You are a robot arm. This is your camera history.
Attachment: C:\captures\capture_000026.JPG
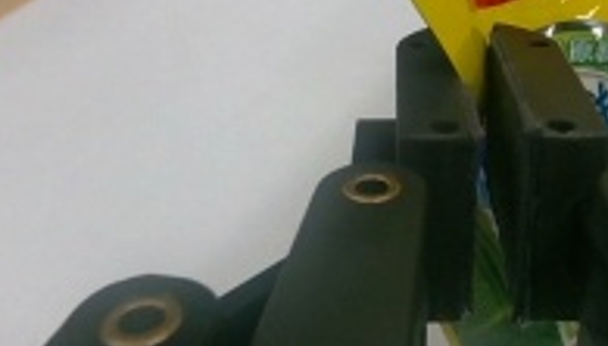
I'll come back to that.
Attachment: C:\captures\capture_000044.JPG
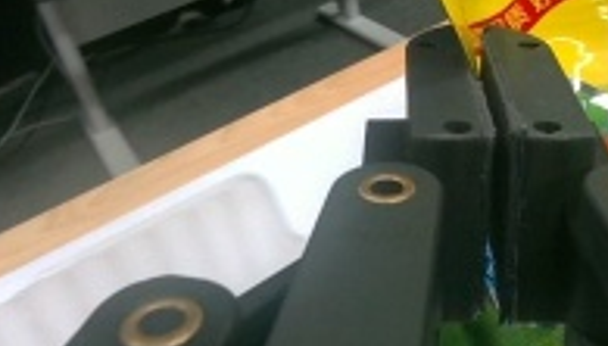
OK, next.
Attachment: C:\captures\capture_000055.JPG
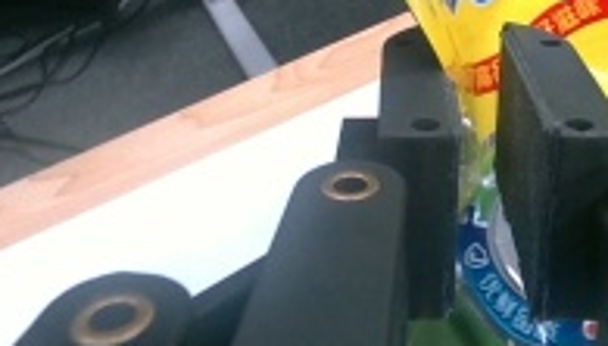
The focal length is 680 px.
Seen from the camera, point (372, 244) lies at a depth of 6.6 centimeters.
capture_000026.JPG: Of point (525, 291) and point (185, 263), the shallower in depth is point (525, 291).
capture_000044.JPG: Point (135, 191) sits 46.2 centimeters from the camera.
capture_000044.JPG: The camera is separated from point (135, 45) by 205.8 centimeters.
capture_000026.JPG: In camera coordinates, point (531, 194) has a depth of 7.8 centimeters.
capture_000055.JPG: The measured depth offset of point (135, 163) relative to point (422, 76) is 26.0 centimeters.
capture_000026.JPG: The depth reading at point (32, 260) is 28.3 centimeters.
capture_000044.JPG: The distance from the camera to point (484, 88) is 9.7 centimeters.
